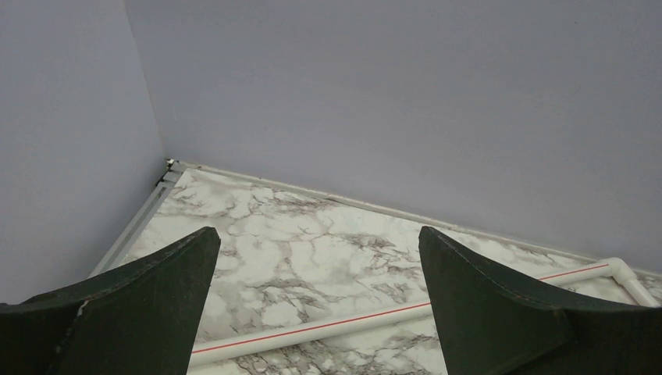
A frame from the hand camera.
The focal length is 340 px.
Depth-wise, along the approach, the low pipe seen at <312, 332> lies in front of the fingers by 7.3 cm.
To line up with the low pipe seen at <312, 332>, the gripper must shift left.
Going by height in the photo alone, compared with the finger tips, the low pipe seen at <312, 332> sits lower.
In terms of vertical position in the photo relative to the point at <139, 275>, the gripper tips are further up.
